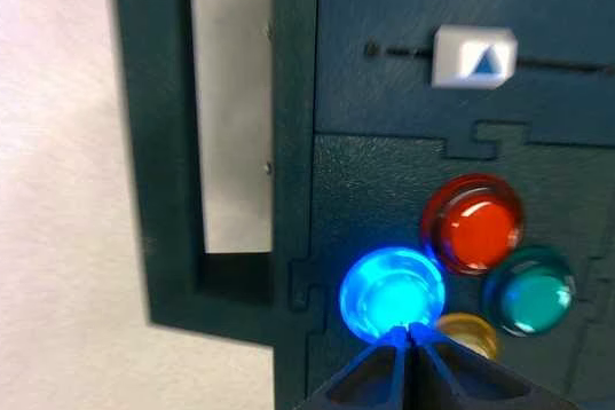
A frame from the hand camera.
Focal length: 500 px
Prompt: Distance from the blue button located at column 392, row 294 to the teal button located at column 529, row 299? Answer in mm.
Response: about 46mm

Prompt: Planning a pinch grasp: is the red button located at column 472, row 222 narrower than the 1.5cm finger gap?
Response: no

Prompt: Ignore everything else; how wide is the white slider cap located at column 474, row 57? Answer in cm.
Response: about 1.5cm

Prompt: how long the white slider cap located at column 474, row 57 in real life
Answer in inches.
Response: about 0.8in

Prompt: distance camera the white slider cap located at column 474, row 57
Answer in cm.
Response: about 12.2cm

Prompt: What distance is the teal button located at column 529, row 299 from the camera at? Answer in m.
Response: about 0.160m

